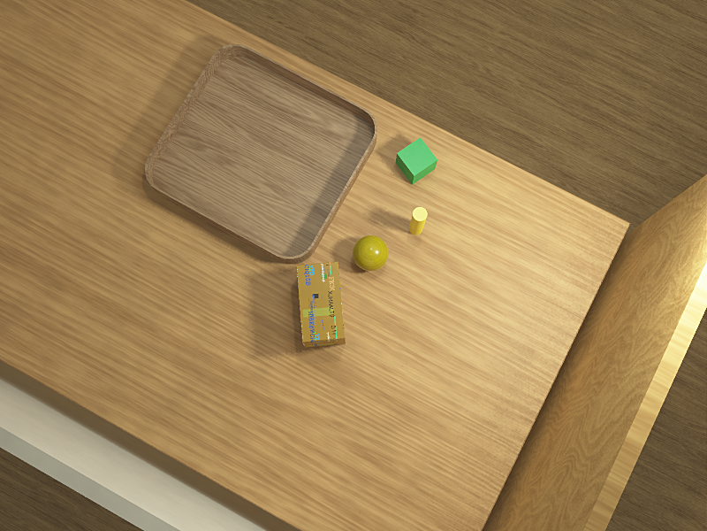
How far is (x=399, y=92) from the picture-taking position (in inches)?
83.91

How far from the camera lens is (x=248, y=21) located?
2.17 m

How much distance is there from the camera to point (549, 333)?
130.0 cm

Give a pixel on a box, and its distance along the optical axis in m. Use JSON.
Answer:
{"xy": [320, 304], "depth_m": 1.237}

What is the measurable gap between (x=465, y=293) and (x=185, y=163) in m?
0.51

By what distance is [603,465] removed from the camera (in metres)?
0.89

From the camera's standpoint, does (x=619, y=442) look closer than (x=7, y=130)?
Yes

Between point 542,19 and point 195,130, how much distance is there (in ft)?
3.90

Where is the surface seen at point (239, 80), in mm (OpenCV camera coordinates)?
(-192, -312, 1387)

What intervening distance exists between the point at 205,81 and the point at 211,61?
3.8 centimetres

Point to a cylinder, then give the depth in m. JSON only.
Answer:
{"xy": [418, 220], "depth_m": 1.248}

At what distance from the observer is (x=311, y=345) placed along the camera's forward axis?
1280 millimetres

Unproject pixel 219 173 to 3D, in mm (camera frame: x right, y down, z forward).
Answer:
(-221, -153, 1353)

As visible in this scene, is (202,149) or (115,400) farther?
(202,149)

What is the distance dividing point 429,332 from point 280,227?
0.29 meters

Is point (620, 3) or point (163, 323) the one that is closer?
point (163, 323)

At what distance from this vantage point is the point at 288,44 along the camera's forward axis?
2160 mm

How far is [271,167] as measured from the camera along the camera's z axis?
1355 millimetres

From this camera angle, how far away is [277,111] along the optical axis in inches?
54.13
